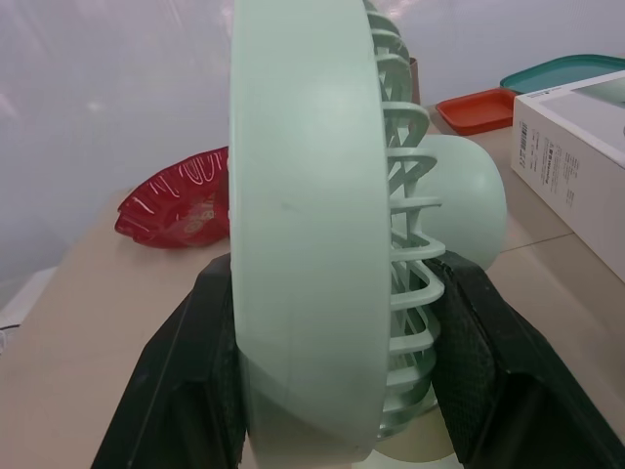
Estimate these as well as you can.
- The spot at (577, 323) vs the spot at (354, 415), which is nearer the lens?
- the spot at (354, 415)
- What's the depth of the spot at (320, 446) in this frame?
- approx. 0.07m
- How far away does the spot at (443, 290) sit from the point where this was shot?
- approx. 0.07m
